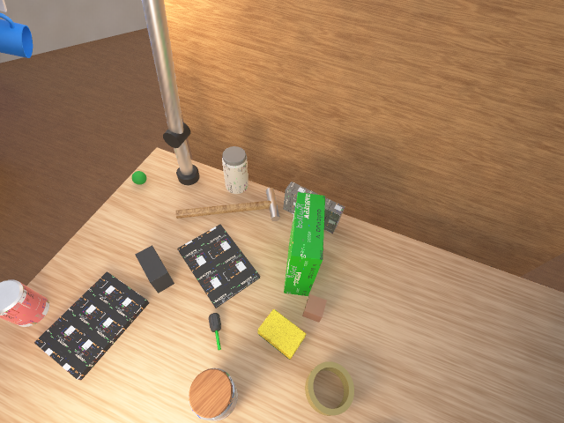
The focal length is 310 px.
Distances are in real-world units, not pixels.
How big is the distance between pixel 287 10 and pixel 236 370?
2.800 ft

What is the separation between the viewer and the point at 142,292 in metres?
0.776

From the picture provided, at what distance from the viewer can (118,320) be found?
2.340 feet

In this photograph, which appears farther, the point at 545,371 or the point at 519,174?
the point at 519,174

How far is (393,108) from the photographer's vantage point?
0.825 m

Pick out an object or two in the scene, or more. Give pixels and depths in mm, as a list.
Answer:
- hammer (235, 208): 914 mm
- book (218, 264): 820 mm
- box (305, 244): 636 mm

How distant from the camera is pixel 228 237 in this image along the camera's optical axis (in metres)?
0.869

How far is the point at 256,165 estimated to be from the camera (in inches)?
48.21

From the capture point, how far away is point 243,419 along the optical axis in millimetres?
640

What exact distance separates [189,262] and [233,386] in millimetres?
352

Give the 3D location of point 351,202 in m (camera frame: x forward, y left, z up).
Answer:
(1.179, -0.267, 0.036)

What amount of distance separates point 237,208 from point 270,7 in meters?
0.528

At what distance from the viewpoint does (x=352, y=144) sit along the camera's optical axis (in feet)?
3.167

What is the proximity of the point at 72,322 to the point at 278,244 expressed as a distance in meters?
0.530

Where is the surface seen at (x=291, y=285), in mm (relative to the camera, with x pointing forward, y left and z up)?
(752, -23, -183)

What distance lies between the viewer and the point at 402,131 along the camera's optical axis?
867 mm

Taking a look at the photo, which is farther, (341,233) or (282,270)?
(341,233)
